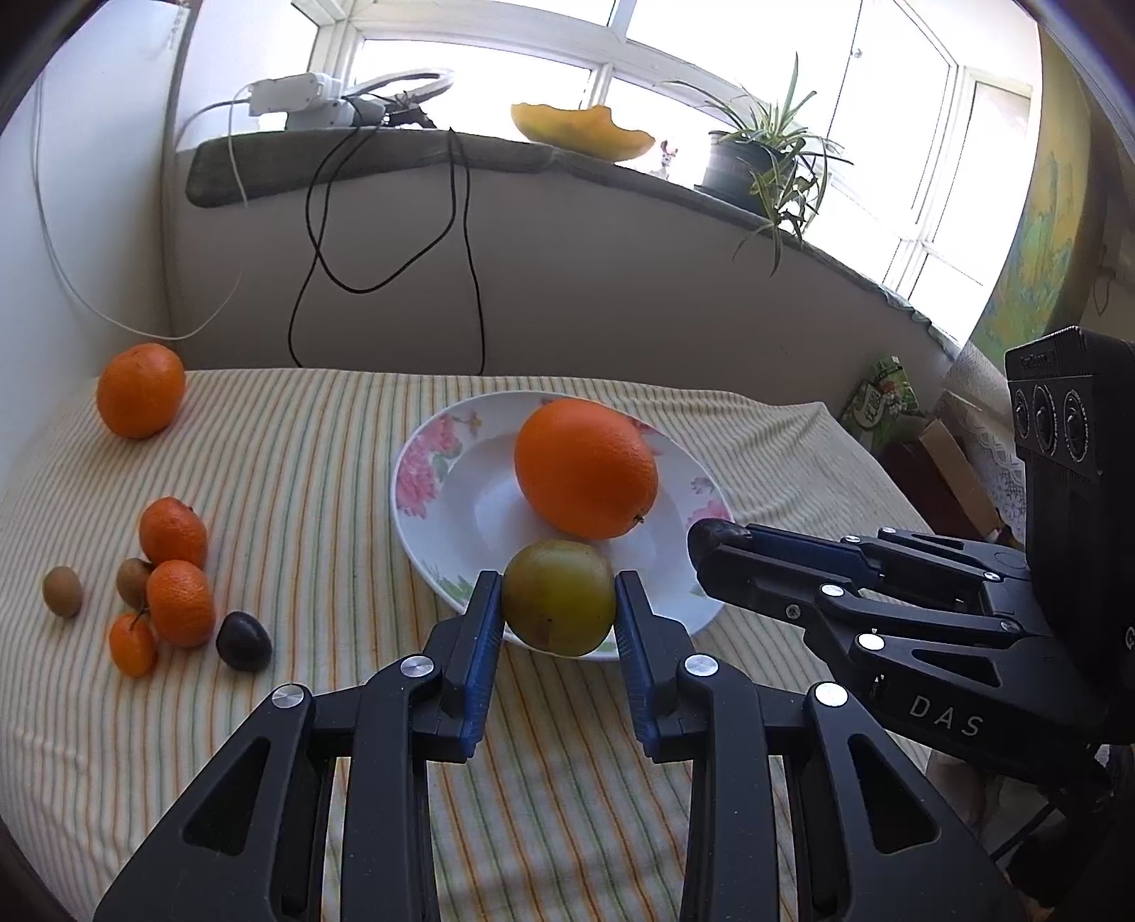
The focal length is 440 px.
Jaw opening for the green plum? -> 27 millimeters.
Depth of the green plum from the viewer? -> 98 millimeters.
